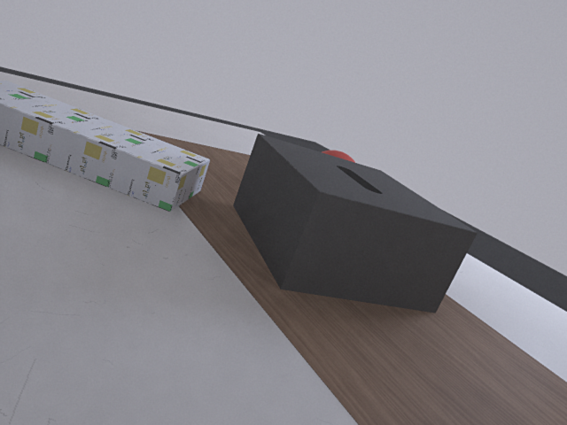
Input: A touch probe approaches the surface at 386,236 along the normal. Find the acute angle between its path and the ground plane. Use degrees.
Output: 0 deg.
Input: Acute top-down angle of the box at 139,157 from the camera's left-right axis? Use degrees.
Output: 8 deg.
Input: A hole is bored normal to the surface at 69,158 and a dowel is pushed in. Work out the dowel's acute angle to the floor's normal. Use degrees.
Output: 90 deg.
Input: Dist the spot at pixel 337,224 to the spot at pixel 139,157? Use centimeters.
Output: 16.6 cm.
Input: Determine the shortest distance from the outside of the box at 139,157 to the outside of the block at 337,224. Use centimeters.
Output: 3.4 cm.
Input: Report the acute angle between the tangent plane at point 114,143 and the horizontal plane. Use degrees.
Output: 2 deg.
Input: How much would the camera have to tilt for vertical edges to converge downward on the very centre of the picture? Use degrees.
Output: 73 deg.
